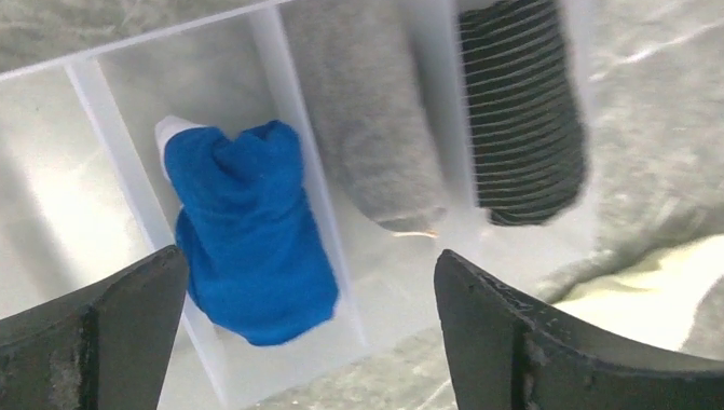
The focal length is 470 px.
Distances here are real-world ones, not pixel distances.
Tell me how far it is between the spot at (x=691, y=229) and the spot at (x=281, y=288).

356 millimeters

Tell me how far it is between the spot at (x=66, y=202) and the spot at (x=255, y=331).

109 millimeters

Tell me how far it is between the spot at (x=241, y=240) and the spot at (x=152, y=370).

79 millimeters

I'd like the distance from the camera to the spot at (x=152, y=370).

116 millimeters

Judging by depth only, is the spot at (x=281, y=288) nearer to the viewer than the spot at (x=394, y=335)? True or false?

True

What's the distance from my viewpoint to the spot at (x=691, y=229)?

394 millimeters

